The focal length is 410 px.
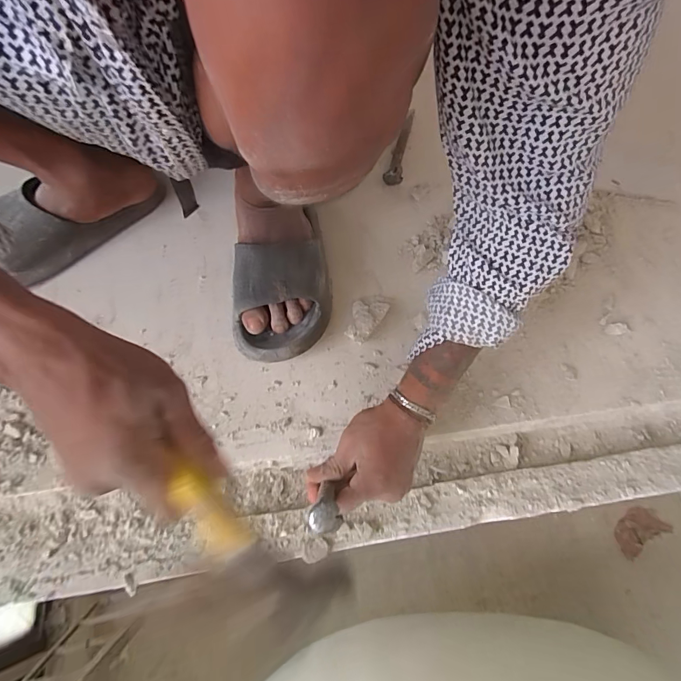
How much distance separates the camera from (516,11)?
0.654 ft

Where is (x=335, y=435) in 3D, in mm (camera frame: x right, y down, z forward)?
(-4, 108, 480)

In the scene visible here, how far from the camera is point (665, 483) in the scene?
484 mm

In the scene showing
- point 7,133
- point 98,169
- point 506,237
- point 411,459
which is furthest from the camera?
point 98,169

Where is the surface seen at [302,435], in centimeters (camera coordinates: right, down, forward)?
(-4.2, 10.8, 48.0)

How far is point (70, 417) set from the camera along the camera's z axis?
24.3 centimetres

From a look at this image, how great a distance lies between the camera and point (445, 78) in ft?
0.782

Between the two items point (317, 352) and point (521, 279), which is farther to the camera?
point (317, 352)

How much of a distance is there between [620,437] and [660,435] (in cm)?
5.4

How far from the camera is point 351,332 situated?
506mm

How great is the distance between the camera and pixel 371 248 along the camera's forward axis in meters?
0.589

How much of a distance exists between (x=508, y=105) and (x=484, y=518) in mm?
434

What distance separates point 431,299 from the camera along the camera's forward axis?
0.386 metres

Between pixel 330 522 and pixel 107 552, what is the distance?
0.983 ft

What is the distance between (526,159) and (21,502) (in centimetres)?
61.3

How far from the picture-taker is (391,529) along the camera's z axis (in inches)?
18.74

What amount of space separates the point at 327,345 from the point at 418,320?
12.2 centimetres

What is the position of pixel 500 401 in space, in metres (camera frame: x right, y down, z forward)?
(0.196, 0.073, 0.491)

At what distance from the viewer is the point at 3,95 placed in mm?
233

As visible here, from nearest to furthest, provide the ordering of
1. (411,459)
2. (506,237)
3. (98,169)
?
(506,237), (411,459), (98,169)

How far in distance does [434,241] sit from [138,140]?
404 mm

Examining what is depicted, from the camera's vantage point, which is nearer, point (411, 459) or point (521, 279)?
point (521, 279)

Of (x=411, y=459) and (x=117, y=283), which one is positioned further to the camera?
(x=117, y=283)
